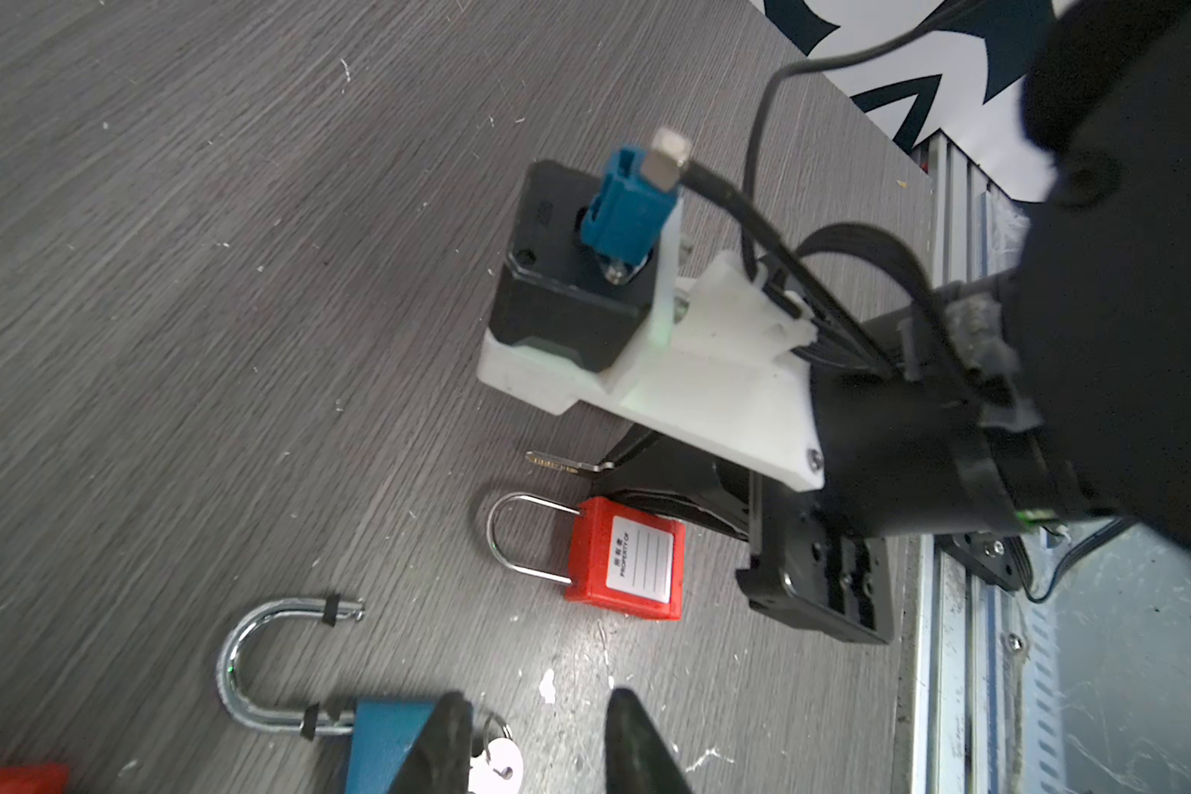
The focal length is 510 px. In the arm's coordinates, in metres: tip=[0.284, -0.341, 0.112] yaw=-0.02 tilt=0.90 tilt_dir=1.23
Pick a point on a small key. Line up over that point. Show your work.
Small key: at (497, 769)
Going straight down, the gripper lands at: (425, 686)
Offset right in the image ≈ 0.024 m
Offset up in the image ≈ -0.025 m
Image right, in the arm's axes = (cos(yaw), sin(yaw)) = (cos(-0.02), sin(-0.02)) = (1.000, -0.020)
Image up, in the arm's axes = (-sin(yaw), cos(yaw)) = (0.020, 1.000)
Move = offset right · image right + offset up · image up = 0.024 · (1.000, -0.020) + (-0.025) · (0.020, 1.000) = (0.024, -0.025) m
New position = tip + move = (0.284, -0.341) + (0.024, -0.025) = (0.308, -0.366) m
Length of the move = √(0.024² + (-0.025)²) = 0.035 m
Lined up to begin with (within 0.02 m)? 0.035 ≥ 0.02, so no
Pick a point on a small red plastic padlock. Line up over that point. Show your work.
Small red plastic padlock: at (628, 545)
Going straight down, the gripper lands at: (425, 686)
Offset right in the image ≈ 0.075 m
Offset up in the image ≈ 0.048 m
Image right, in the arm's axes = (cos(yaw), sin(yaw)) = (cos(-0.02), sin(-0.02)) = (1.000, -0.020)
Image up, in the arm's axes = (-sin(yaw), cos(yaw)) = (0.020, 1.000)
Move = offset right · image right + offset up · image up = 0.075 · (1.000, -0.020) + 0.048 · (0.020, 1.000) = (0.076, 0.046) m
New position = tip + move = (0.284, -0.341) + (0.076, 0.046) = (0.360, -0.295) m
Length of the move = √(0.076² + 0.046²) = 0.089 m
Lined up to begin with (within 0.02 m)? 0.089 ≥ 0.02, so no
